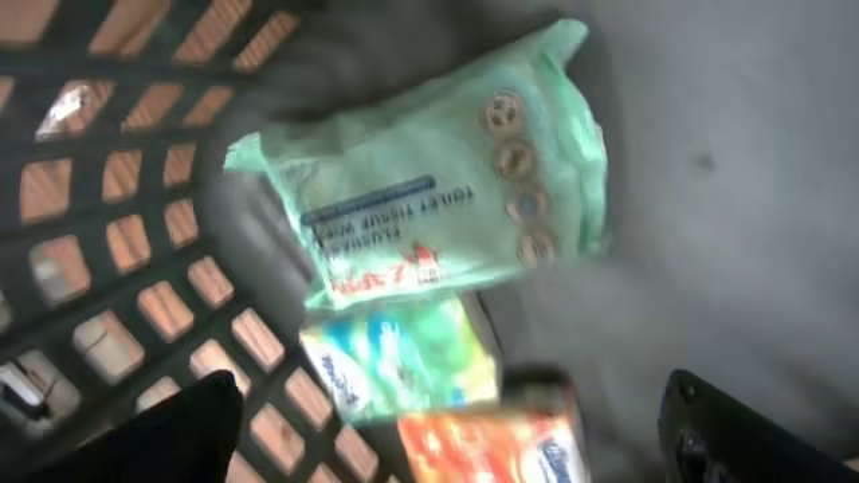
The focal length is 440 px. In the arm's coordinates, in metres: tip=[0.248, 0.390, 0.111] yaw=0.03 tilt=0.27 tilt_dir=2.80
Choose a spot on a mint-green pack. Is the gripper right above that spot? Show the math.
Mint-green pack: at (439, 187)
Spot straight below the gripper: (473, 278)
Error right in the picture ≈ -0.013 m
Error up in the picture ≈ 0.032 m
Picture right, in the arm's axes = (cos(yaw), sin(yaw)) = (cos(0.03), sin(0.03)) = (1.000, 0.030)
Picture up, in the arm's axes = (-sin(yaw), cos(yaw)) = (-0.030, 1.000)
Move = error right × picture right + error up × picture up = -0.013 × (1.000, 0.030) + 0.032 × (-0.030, 1.000) = (-0.014, 0.032) m
Target = tip + move = (0.248, 0.390) + (-0.014, 0.032) = (0.234, 0.422) m
Distance to move = √((-0.014)² + 0.032²) = 0.035 m
Lined up (within 0.02 m)? 0.035 ≥ 0.02, so no
